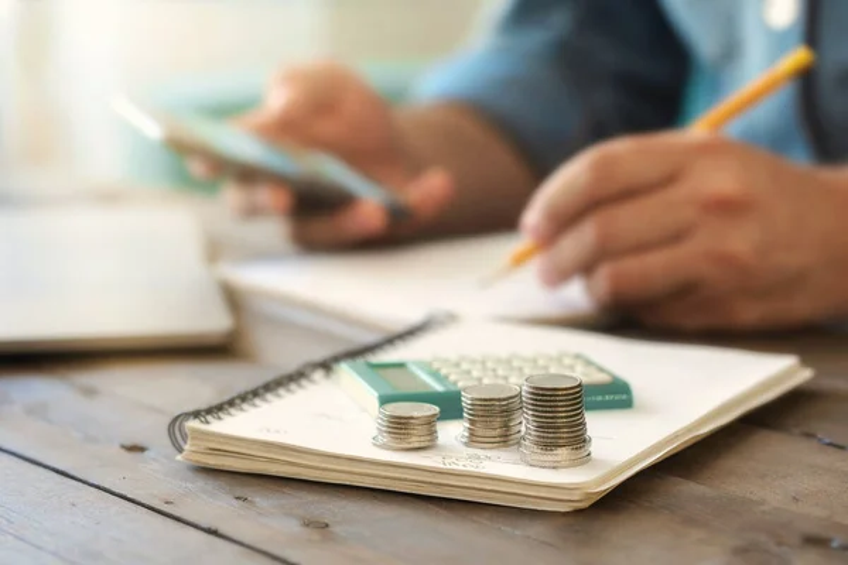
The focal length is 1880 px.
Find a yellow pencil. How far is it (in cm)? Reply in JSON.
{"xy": [710, 122], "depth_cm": 87.8}
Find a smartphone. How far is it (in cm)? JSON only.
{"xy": [262, 158], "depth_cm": 97.4}
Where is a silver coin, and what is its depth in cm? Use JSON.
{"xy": [553, 462], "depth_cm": 58.2}
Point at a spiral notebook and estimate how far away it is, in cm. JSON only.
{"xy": [452, 469], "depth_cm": 58.1}
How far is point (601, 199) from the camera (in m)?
0.815
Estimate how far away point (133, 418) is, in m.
0.670
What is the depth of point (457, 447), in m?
0.598
